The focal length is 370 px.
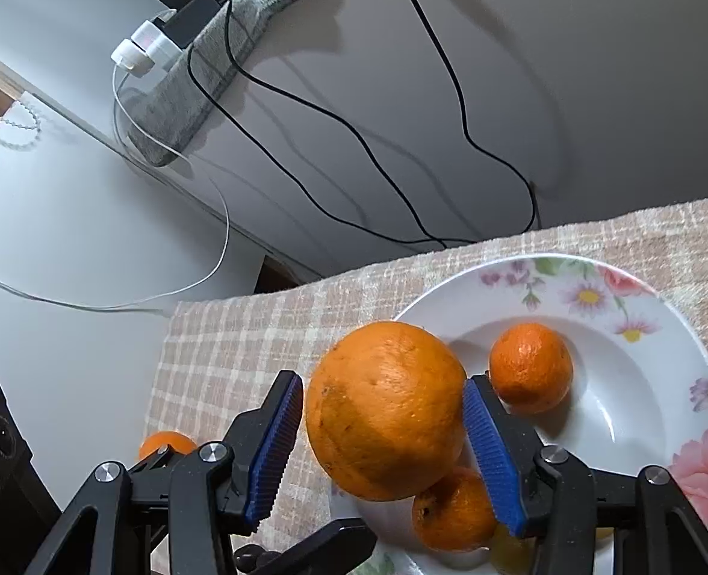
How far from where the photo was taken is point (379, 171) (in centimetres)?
41.9

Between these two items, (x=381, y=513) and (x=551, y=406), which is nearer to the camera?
(x=551, y=406)

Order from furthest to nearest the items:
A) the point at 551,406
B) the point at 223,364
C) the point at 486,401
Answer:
1. the point at 223,364
2. the point at 551,406
3. the point at 486,401

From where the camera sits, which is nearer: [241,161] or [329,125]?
[329,125]

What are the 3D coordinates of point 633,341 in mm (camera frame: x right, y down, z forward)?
(106, 21, 112)

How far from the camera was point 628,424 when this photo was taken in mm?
109

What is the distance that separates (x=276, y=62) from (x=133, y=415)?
0.46 meters

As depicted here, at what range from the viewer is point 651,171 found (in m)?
0.29

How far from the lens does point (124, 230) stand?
0.45 m

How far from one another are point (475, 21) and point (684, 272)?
0.772ft

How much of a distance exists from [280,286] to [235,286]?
0.355 feet

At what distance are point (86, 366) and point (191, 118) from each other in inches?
13.23

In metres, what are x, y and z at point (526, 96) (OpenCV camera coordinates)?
(0.153, -0.174, 0.276)

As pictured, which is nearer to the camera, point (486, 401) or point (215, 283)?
point (486, 401)

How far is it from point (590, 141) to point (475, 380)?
12.68 inches

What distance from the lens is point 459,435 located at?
115 millimetres

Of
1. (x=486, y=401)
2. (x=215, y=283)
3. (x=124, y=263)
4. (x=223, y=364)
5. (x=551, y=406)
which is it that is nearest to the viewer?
(x=486, y=401)

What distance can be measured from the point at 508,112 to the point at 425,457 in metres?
0.32

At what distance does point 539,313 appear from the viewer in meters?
0.15

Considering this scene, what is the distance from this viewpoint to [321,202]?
495 mm

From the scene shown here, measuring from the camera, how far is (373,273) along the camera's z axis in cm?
26.0

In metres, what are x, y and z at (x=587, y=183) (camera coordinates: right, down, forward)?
(0.261, -0.118, 0.346)

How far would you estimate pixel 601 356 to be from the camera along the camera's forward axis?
0.408 ft
